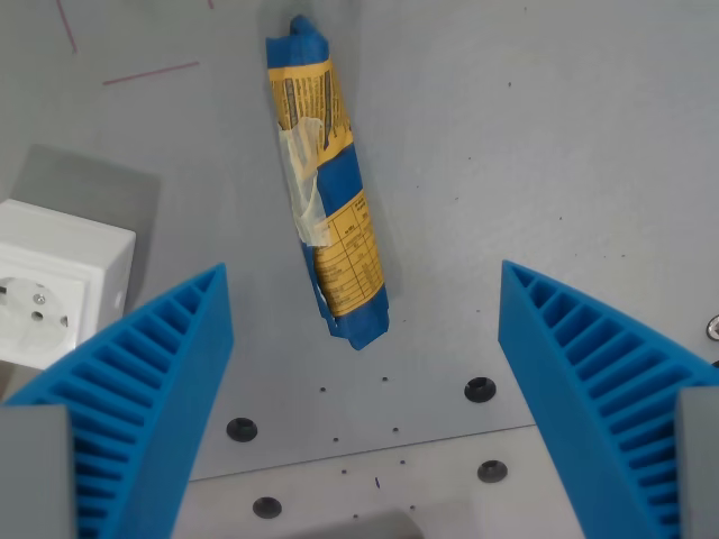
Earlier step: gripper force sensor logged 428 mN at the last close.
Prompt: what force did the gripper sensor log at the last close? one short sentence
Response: It logged 428 mN.

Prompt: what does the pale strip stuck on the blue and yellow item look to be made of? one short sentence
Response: It looks like paper masking tape.

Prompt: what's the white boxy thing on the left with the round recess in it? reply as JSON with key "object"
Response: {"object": "power socket"}

Prompt: From the camera, how far is the point at x=402, y=498?
Response: about 42.2 centimetres

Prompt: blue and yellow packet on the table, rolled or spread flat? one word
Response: rolled

Prompt: Which is closest to the camera between the point at x=699, y=19 and the point at x=449, y=281?
Response: the point at x=699, y=19

